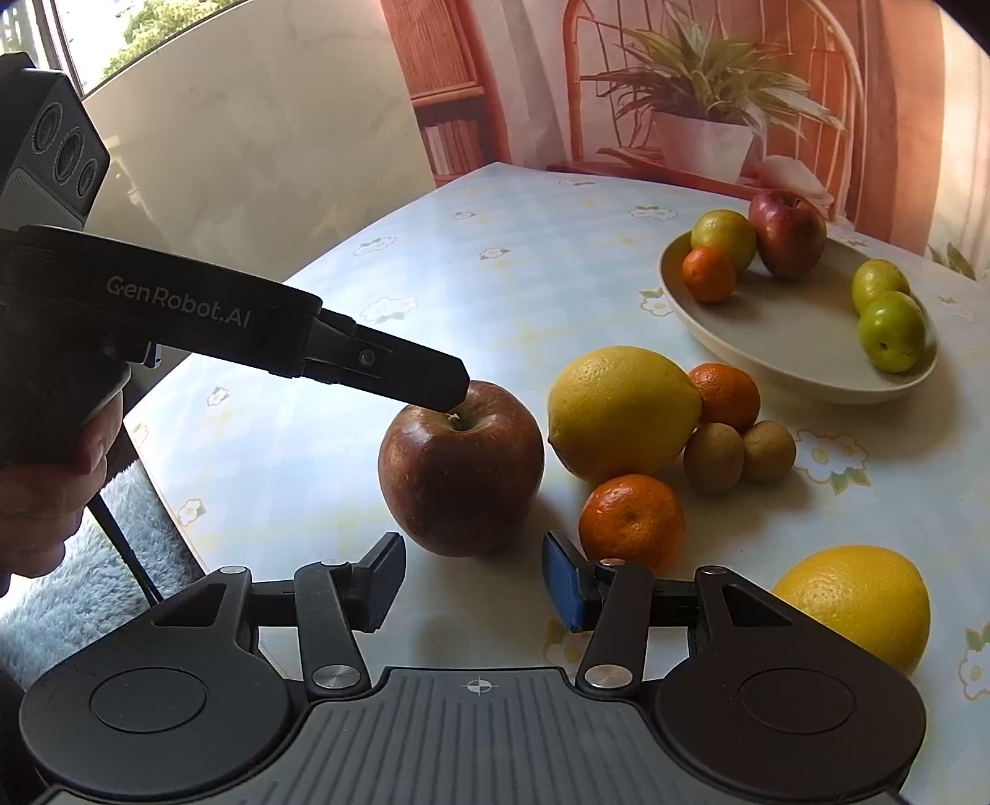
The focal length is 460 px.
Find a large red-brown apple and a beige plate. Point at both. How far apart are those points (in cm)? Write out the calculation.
Large red-brown apple: pixel (458, 476), depth ~ 13.4 cm
Beige plate: pixel (792, 334), depth ~ 22.5 cm
Difference across the image ~ 20.8 cm
Depth difference = 22.5 - 13.4 = 9.1 cm
Straight-line distance = sqrt(difference across the image**2 + depth difference**2) = sqrt(20.8**2 + 9.1**2) = 22.7 cm
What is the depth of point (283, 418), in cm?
27.8
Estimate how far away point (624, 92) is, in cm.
47.1
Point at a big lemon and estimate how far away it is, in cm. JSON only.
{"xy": [624, 409], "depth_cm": 15.8}
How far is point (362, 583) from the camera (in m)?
0.099
